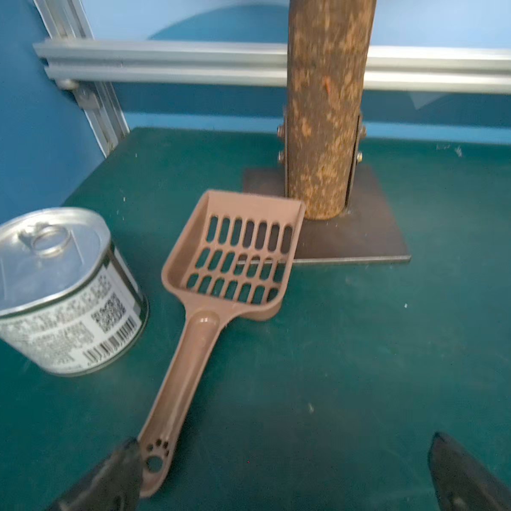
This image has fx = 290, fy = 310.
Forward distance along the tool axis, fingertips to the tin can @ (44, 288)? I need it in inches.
roughly 2.4 inches
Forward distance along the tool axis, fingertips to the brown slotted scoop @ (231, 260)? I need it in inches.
roughly 5.6 inches
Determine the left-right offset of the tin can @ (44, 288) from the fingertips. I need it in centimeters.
left: 11.9 centimeters
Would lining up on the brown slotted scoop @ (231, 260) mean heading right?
no
